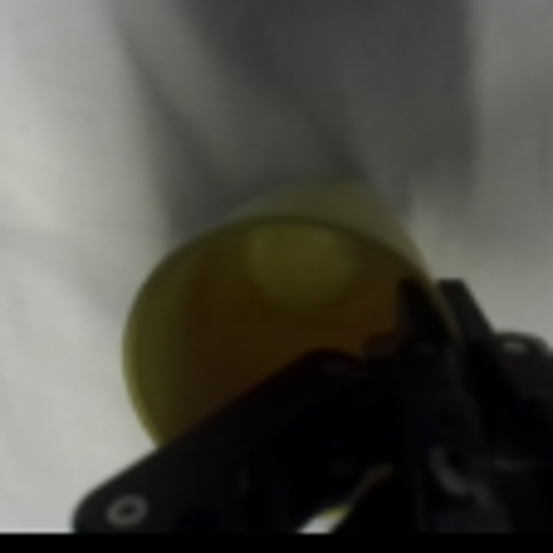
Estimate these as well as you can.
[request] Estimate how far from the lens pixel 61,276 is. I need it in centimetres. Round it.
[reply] Approximately 23 centimetres.
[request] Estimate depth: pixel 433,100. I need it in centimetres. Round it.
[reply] Close to 19 centimetres.
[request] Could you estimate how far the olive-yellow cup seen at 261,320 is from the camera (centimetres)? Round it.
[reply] The camera is 20 centimetres from the olive-yellow cup seen at 261,320.
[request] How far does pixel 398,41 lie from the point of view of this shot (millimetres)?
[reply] I'd say 188 millimetres.
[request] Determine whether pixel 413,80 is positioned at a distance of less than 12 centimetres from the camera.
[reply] No.
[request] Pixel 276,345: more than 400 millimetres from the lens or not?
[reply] No.
